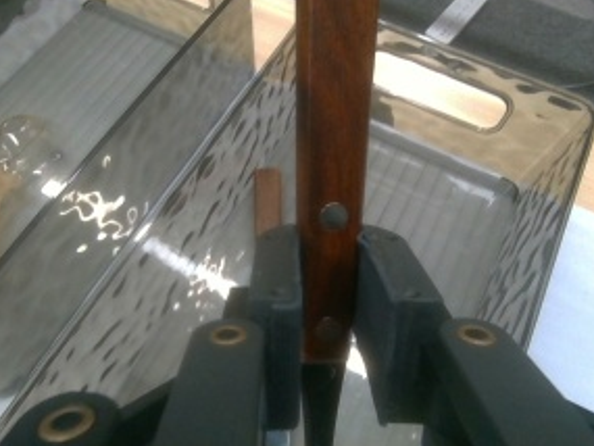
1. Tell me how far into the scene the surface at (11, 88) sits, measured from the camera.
30.9 centimetres
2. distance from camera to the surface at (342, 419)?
22.6 centimetres
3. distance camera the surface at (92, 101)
30.5 centimetres
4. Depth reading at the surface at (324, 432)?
9.1 centimetres
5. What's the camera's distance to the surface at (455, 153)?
29.1 centimetres
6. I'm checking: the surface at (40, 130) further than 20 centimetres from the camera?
yep
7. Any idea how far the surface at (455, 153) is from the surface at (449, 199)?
3.1 centimetres
